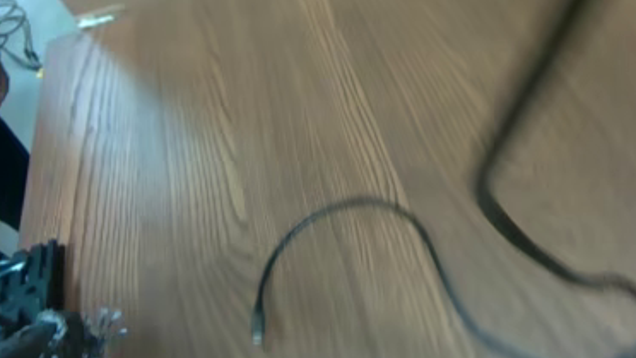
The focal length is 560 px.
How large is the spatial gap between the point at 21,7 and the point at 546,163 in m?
2.95

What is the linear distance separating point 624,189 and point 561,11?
10.13 inches

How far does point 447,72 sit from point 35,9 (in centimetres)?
270.7

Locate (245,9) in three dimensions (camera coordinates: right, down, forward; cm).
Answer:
(-10.4, -24.7, 80.7)

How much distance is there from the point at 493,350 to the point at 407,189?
0.577ft

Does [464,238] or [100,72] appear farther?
[100,72]

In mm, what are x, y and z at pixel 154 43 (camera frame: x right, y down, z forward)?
(-234, -197, 821)

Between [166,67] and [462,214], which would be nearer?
[462,214]

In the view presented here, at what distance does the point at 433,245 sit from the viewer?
515mm

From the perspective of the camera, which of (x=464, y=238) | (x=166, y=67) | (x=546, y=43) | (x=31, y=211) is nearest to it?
(x=464, y=238)

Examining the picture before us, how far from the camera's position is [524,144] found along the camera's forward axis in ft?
1.79

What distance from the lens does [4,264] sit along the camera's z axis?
0.61m

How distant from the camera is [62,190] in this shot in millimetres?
701

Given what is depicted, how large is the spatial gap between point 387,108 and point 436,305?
9.36 inches

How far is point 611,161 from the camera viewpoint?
1.655 feet

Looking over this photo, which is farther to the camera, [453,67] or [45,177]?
[45,177]

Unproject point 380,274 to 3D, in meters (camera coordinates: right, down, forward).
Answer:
(0.059, 0.088, 0.515)

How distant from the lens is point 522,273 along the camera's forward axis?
1.558ft

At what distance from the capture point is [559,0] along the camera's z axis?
0.64m

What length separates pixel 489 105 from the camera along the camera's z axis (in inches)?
23.02

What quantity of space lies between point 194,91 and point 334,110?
20.4 cm

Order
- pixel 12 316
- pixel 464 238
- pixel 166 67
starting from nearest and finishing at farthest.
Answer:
pixel 464 238
pixel 12 316
pixel 166 67

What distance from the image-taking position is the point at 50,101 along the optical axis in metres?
0.81
